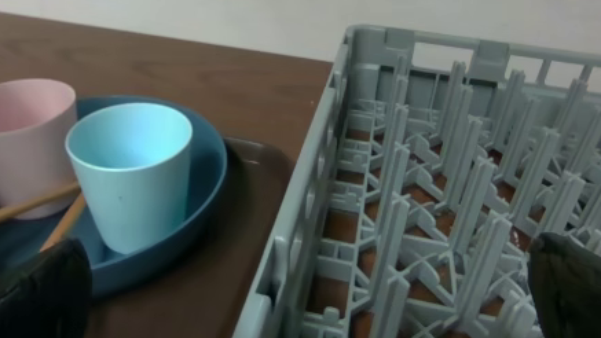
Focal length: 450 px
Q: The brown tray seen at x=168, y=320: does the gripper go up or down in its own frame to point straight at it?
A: Down.
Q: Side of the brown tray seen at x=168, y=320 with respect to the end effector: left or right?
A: Left.
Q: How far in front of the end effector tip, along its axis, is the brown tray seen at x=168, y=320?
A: 11.9 cm.
